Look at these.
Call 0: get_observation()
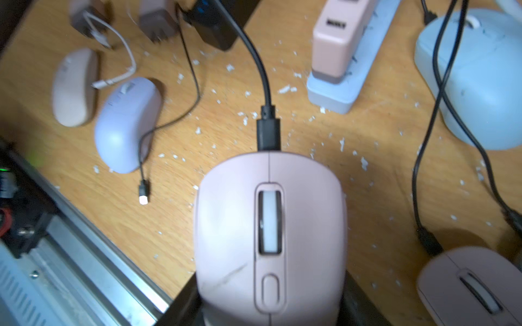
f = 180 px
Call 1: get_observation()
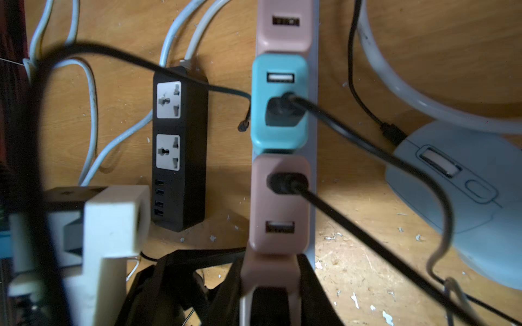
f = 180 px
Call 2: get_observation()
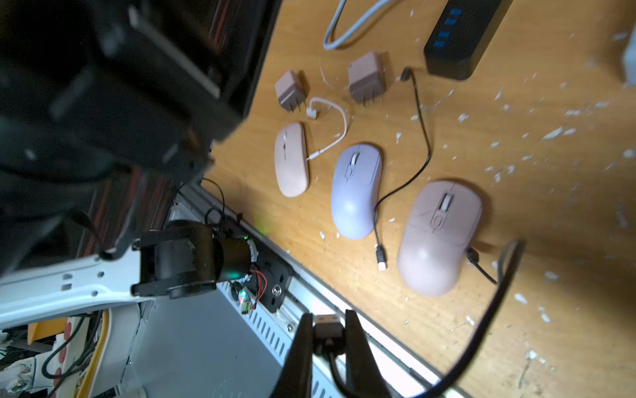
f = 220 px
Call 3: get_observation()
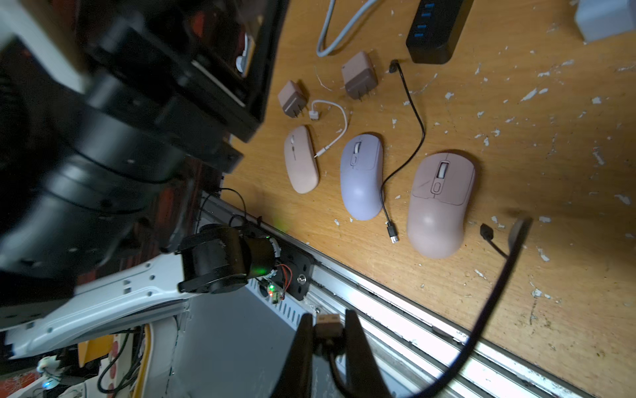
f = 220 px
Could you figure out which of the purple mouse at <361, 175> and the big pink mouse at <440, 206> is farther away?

The purple mouse.

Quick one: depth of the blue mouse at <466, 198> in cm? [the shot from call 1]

10 centimeters.

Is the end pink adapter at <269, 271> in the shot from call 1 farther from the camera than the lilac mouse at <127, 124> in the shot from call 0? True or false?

False.

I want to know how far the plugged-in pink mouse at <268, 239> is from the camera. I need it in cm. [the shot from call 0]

6 centimeters.

